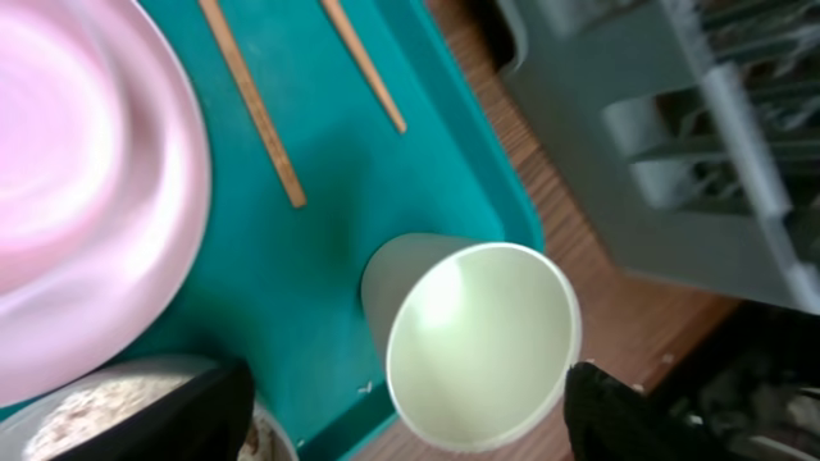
- If the image centre were the origin and the x-axis pointed left, would the plate at pixel (74, 315)'s x value be negative or positive?
- Positive.
- Would turning the camera right reduce the error in centring the plate at pixel (74, 315)?
- No.
